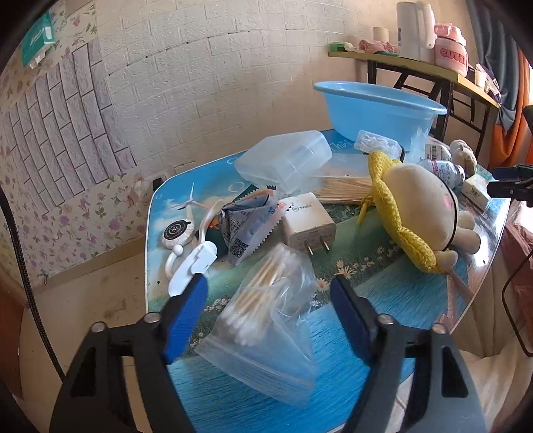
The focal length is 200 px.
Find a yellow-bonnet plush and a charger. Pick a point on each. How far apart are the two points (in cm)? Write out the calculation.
Yellow-bonnet plush: pixel (419, 212), depth ≈ 10.6 cm
Charger: pixel (309, 229), depth ≈ 14.6 cm
Offset in the image plane ≈ 6.9 cm
Depth offset = 14.6 - 10.6 = 4.0 cm
Distance = √(offset in the image plane² + depth offset²) = √(6.9² + 4.0²) = 8.0 cm
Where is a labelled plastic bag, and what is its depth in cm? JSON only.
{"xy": [258, 341], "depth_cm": 10.9}
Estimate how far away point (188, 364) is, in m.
0.11
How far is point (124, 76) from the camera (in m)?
0.44
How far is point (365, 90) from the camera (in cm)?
36.0
